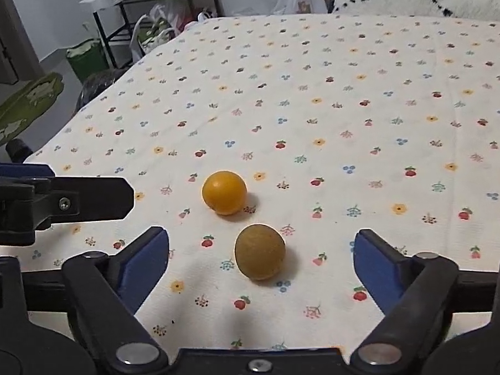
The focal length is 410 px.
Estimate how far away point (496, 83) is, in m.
0.285
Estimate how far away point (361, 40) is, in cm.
38.2
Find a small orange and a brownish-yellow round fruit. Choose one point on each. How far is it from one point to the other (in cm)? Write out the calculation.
Small orange: at (225, 191), depth ≈ 22.7 cm
Brownish-yellow round fruit: at (258, 243), depth ≈ 18.9 cm
Difference across the image ≈ 2.7 cm
Depth difference = 22.7 - 18.9 = 3.8 cm
Total distance = √(difference across the image² + depth difference²) = √(2.7² + 3.8²) = 4.7 cm
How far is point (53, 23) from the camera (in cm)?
241.3
